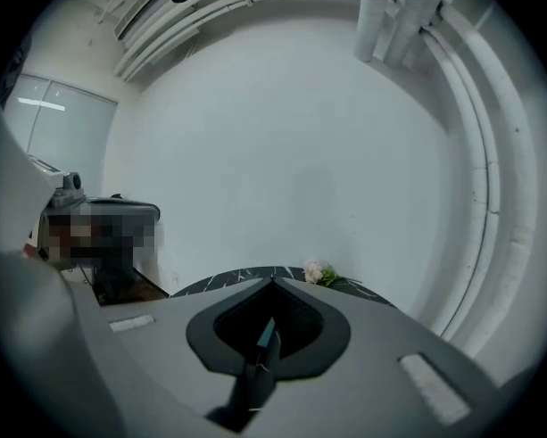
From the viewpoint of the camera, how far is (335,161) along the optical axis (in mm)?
543

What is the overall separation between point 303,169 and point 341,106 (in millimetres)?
382

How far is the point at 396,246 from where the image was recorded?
1.669 feet

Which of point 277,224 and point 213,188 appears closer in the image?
point 277,224

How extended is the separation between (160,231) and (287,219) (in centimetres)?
104.6

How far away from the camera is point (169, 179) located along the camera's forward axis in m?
0.820

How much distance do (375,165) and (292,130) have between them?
1.391 feet

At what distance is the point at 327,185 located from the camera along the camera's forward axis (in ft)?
1.864

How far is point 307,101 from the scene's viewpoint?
0.527 m

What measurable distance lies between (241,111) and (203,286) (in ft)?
2.899

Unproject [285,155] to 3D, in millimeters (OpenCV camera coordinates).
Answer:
(59, -301, 597)

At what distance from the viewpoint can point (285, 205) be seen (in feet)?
2.066

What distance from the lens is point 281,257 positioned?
66.8cm

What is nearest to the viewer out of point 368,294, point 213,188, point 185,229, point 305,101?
point 368,294

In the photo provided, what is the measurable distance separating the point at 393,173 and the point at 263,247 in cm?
72.9

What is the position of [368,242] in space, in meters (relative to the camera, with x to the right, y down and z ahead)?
(0.445, 0.113, 0.546)

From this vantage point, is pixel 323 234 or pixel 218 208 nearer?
pixel 323 234

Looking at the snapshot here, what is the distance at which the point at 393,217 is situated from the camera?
501 mm

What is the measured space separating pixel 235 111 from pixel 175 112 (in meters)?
0.618

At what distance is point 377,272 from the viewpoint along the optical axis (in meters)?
0.547

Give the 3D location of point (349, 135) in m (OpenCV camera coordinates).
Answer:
(0.351, -0.386, 0.506)

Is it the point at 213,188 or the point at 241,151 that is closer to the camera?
the point at 241,151

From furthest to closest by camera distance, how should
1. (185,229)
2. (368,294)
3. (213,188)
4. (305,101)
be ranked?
(185,229), (213,188), (305,101), (368,294)
